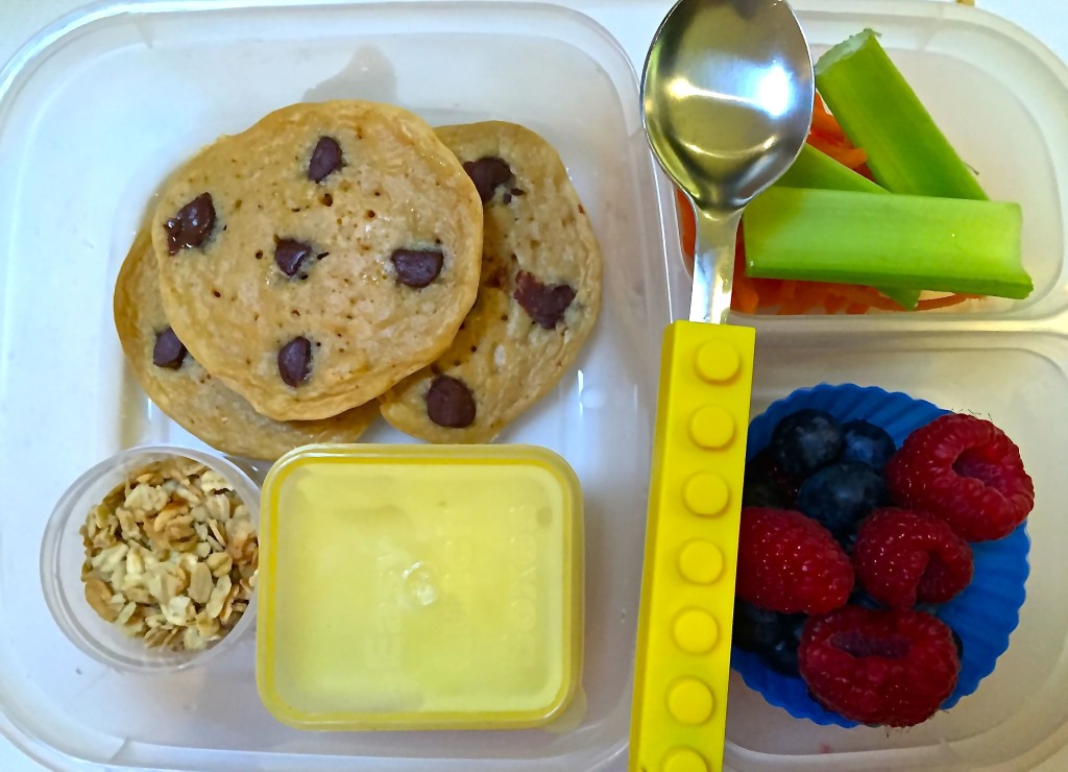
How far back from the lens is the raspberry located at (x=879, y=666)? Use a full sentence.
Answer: From the viewpoint of this photo, the raspberry located at (x=879, y=666) is 19.4 centimeters away.
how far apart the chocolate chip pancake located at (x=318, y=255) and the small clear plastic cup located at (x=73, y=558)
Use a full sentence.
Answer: Measured in 3D, the distance from the chocolate chip pancake located at (x=318, y=255) to the small clear plastic cup located at (x=73, y=558) is 8.2 centimeters.
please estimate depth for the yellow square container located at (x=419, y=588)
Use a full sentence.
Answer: Seen from the camera, the yellow square container located at (x=419, y=588) lies at a depth of 21.8 centimeters.
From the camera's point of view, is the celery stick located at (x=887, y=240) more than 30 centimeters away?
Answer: no
